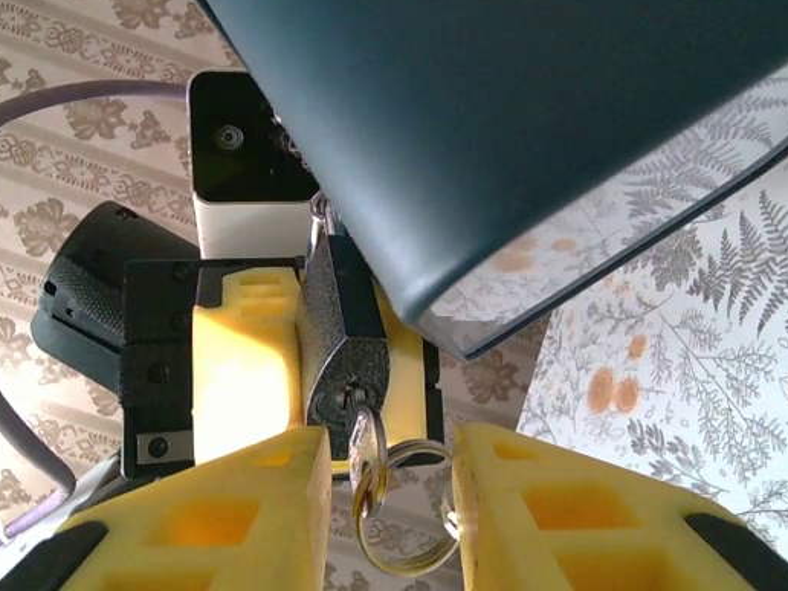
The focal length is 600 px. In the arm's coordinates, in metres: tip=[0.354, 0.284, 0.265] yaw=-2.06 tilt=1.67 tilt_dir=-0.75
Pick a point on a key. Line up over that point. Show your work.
Key: at (367, 458)
Going straight down, the gripper lands at: (392, 451)
Offset right in the picture: about -0.004 m
Offset up in the picture: about 0.003 m
Picture right, in the arm's axes = (cos(yaw), sin(yaw)) = (cos(-2.06), sin(-2.06)) = (-0.470, -0.883)
Picture up, in the arm's axes = (-sin(yaw), cos(yaw)) = (0.883, -0.470)
Move = offset right * picture right + offset up * picture up = -0.004 * (-0.470, -0.883) + 0.003 * (0.883, -0.470) = (0.005, 0.002) m
New position = tip + move = (0.354, 0.284) + (0.005, 0.002) = (0.359, 0.286) m
Length of the move = sqrt(0.005^2 + 0.002^2) = 0.005 m
Lined up to begin with (within 0.02 m)? 0.005 < 0.02, so yes
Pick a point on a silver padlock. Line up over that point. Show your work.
Silver padlock: at (345, 344)
Going straight down, the gripper lands at: (392, 451)
Offset right in the picture: about 0.012 m (measured parallel to the ground, though from here the point appears left of the landing spot)
Offset up in the picture: about 0.005 m
Picture right, in the arm's axes = (cos(yaw), sin(yaw)) = (cos(-2.06), sin(-2.06)) = (-0.470, -0.883)
Picture up, in the arm's axes = (-sin(yaw), cos(yaw)) = (0.883, -0.470)
Move = offset right * picture right + offset up * picture up = 0.012 * (-0.470, -0.883) + 0.005 * (0.883, -0.470) = (-0.001, -0.013) m
New position = tip + move = (0.354, 0.284) + (-0.001, -0.013) = (0.353, 0.271) m
Length of the move = sqrt((-0.001)^2 + (-0.013)^2) = 0.013 m
Lined up to begin with (within 0.02 m)? 0.013 < 0.02, so yes
